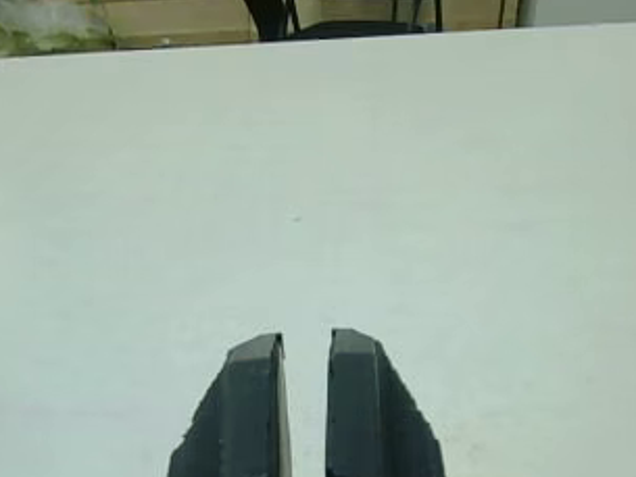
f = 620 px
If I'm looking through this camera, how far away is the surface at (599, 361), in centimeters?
About 20.4 cm.

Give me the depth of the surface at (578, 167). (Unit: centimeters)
Somewhere near 35.2 cm.

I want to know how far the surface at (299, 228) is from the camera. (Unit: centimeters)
Somewhere near 30.5 cm.

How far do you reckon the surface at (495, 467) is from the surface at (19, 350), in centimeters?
That's roughly 17.4 cm.

